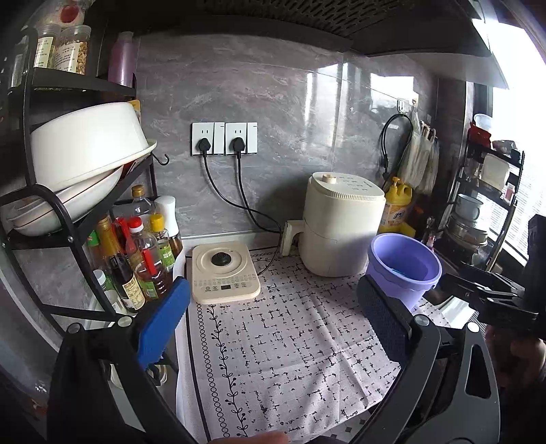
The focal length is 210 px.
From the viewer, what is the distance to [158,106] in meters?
0.420

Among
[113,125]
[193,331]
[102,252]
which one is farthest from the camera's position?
[193,331]

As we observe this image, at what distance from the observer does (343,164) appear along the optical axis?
672mm

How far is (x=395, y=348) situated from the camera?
6.5 cm

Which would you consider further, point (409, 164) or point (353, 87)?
point (409, 164)

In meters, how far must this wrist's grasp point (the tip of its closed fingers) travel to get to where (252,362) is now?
0.326

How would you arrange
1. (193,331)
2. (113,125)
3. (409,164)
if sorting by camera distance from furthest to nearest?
(409,164) → (193,331) → (113,125)

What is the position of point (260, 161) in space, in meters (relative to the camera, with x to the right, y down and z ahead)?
(-0.034, -0.163, 0.583)

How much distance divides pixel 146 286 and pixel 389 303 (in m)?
0.491

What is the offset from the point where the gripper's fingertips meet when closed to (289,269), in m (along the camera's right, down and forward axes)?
(0.051, 0.112, 0.472)

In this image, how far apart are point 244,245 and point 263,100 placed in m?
0.431

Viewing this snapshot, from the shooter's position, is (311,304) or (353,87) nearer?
(311,304)

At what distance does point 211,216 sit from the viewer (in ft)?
2.014

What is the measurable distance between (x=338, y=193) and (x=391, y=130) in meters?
0.463

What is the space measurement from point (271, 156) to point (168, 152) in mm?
290

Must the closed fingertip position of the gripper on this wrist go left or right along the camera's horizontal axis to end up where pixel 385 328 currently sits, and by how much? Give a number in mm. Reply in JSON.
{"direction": "right", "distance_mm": 52}

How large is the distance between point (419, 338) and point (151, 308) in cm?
11.3

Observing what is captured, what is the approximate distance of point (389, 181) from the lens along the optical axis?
0.747 meters

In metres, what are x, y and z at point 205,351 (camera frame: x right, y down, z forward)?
(-0.135, 0.270, 0.351)

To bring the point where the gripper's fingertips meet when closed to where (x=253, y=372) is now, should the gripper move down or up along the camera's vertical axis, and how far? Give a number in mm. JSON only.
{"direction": "down", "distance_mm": 257}

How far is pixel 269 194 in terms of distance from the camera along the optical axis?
0.641 metres

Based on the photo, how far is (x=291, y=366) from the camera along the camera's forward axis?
1.102 feet

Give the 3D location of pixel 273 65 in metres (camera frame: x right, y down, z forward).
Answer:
(0.002, -0.413, 0.457)

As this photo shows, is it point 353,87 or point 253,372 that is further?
point 353,87

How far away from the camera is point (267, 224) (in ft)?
2.255

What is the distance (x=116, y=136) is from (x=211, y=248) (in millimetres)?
480

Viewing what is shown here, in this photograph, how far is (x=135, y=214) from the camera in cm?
46.2
